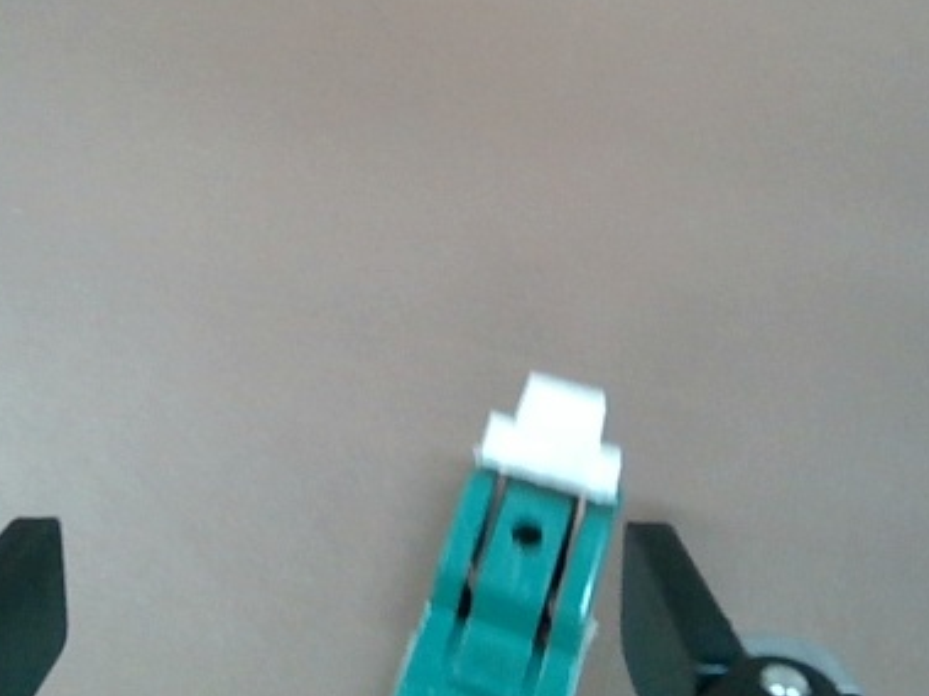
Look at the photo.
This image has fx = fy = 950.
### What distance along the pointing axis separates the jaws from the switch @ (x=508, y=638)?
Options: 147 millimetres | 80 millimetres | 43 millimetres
80 millimetres

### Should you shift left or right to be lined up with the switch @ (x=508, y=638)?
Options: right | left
right

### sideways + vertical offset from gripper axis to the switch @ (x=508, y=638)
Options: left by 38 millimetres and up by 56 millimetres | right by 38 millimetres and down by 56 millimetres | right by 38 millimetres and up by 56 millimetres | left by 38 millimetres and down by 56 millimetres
right by 38 millimetres and down by 56 millimetres

